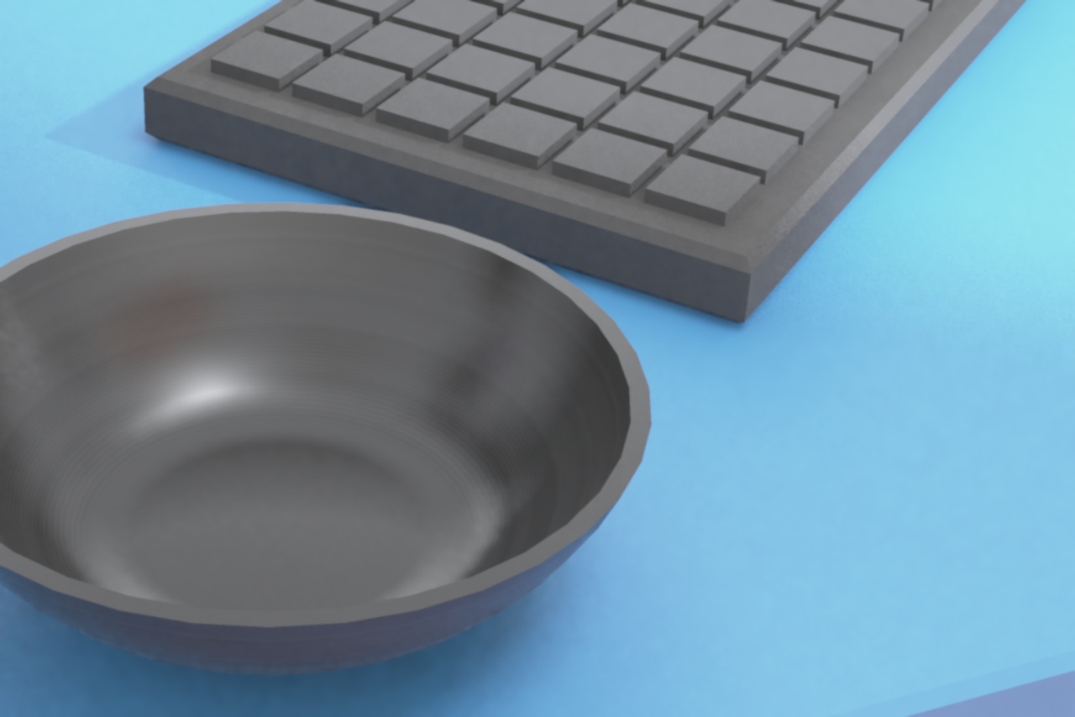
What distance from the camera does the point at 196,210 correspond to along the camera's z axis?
361mm

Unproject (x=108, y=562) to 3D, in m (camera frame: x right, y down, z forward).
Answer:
(-0.063, 0.030, 0.324)

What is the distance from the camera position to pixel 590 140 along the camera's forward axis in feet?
1.371

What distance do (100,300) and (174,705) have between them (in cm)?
7.6

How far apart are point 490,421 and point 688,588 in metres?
0.042

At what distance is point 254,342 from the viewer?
0.362 m

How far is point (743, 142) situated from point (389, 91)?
0.230 feet

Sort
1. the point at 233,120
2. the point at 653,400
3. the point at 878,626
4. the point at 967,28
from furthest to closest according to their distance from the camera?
1. the point at 967,28
2. the point at 233,120
3. the point at 653,400
4. the point at 878,626

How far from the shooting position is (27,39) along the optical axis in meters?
0.479

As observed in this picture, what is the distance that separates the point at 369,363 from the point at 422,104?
0.269ft

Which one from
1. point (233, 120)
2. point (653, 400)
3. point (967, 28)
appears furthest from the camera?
point (967, 28)

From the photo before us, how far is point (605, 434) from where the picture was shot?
326 mm

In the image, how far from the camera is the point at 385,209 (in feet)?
1.387

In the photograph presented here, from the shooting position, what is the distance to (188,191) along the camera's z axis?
427 millimetres

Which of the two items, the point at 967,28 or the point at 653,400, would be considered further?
the point at 967,28

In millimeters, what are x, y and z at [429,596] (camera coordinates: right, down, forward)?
(-14, 30, 282)

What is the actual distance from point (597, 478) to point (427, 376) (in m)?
0.050

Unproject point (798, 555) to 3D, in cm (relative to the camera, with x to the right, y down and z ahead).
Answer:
(4.0, 3.0, 34.2)

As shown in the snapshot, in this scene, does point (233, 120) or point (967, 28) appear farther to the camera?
point (967, 28)

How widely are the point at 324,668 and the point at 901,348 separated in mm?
145

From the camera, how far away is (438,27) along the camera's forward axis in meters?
0.456

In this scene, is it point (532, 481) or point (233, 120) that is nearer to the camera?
point (532, 481)

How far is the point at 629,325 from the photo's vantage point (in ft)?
1.299
